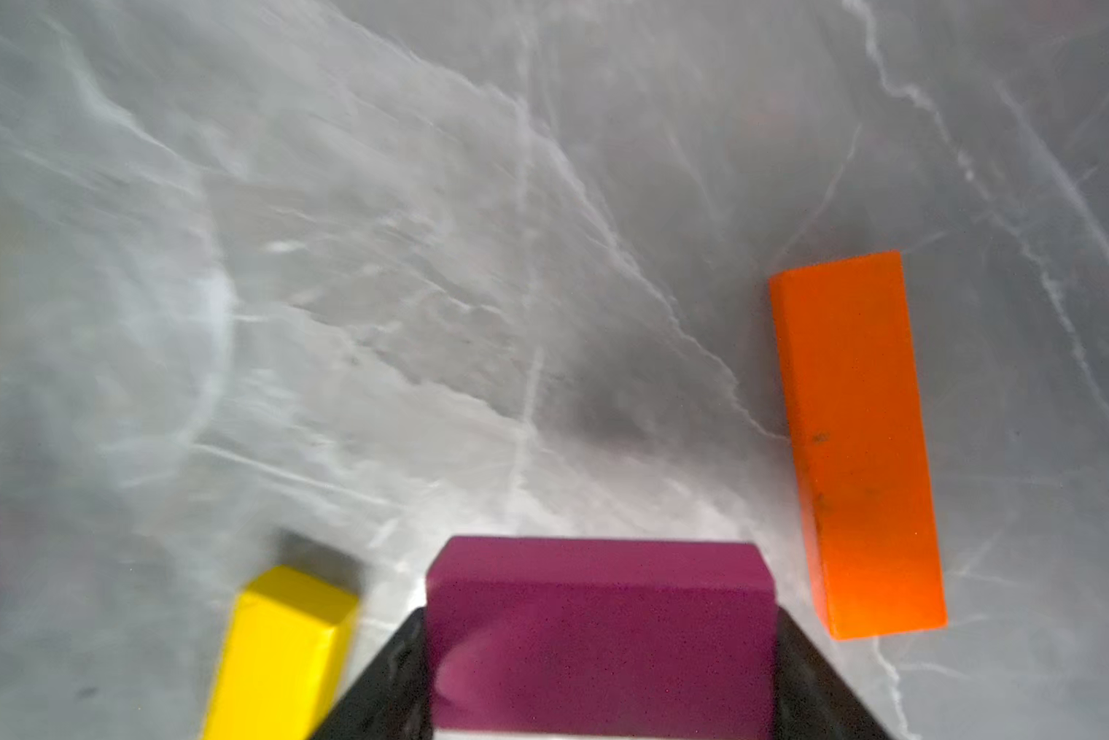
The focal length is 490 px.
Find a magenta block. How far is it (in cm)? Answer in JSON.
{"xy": [593, 637], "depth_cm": 8.5}
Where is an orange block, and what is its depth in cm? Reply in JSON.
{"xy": [841, 303], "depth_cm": 12.2}
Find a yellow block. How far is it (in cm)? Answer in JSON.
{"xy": [296, 619], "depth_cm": 13.7}
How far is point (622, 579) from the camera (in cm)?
8.5
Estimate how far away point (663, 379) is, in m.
0.140
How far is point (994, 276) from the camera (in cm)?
13.2
